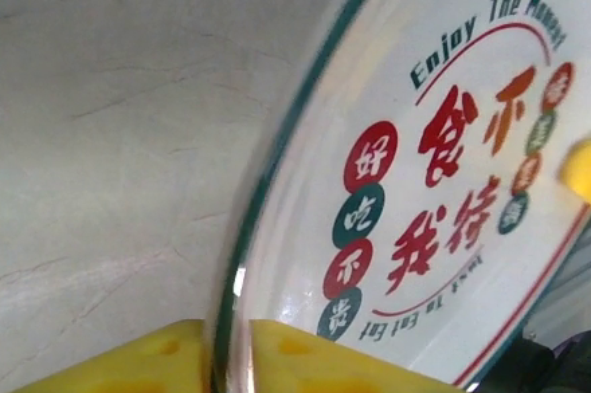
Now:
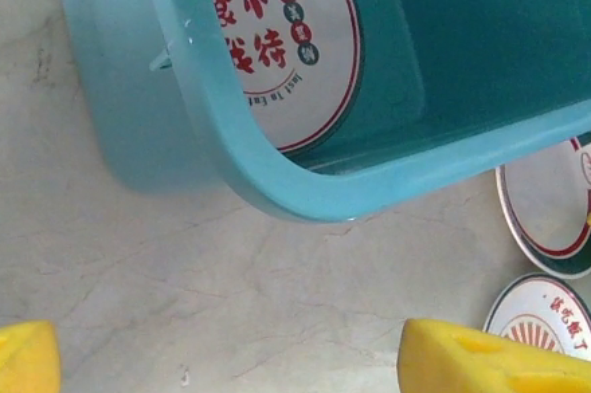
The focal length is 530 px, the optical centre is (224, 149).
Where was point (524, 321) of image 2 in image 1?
hidden
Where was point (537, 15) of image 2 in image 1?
out of view
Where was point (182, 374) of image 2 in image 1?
out of view
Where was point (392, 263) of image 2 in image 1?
out of view
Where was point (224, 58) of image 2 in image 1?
moved
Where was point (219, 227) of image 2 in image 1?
out of view
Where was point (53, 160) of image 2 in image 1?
out of view
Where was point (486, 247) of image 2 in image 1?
hidden
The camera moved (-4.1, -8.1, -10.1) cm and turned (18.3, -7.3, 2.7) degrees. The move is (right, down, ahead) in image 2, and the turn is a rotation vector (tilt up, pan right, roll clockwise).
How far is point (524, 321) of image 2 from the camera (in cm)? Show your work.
Same point in image 1: hidden, so can't triangulate
Estimated depth ≈ 45.9 cm
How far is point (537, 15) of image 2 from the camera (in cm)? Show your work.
Same point in image 1: out of view, so can't triangulate
Estimated depth ≈ 36.4 cm
